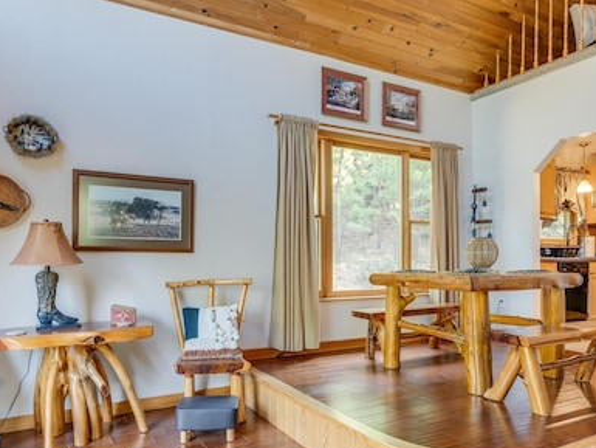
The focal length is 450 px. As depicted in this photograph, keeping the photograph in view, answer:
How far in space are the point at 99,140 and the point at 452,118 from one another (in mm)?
3783

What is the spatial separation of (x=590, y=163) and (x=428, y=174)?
141 inches

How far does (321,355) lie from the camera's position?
4.06 metres

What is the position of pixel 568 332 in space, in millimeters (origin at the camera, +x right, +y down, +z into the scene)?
(1601, 647, 2642)

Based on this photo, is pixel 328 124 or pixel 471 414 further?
pixel 328 124

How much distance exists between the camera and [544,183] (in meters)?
5.28

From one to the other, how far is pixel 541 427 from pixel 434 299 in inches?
104

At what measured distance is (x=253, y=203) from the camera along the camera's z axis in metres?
3.91

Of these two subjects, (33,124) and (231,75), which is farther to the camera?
(231,75)

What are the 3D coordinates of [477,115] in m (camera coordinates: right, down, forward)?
(2.08, -1.24, 5.37)

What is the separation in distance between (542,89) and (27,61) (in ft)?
15.1

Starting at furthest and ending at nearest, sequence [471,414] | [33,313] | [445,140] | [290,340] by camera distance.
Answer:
[445,140], [290,340], [33,313], [471,414]

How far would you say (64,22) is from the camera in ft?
10.8

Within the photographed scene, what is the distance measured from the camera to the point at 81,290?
316 centimetres

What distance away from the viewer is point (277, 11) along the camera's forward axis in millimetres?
3944

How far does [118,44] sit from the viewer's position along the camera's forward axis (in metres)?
3.45

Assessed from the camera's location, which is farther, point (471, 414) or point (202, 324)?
point (202, 324)

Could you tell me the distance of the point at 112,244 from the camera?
3.30 metres

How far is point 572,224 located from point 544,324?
458 centimetres

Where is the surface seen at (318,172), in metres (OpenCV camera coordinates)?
(0.19, -0.48, 4.37)

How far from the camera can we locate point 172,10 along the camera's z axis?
365cm

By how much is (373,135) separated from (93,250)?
2.86 meters

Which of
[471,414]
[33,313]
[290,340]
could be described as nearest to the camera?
[471,414]
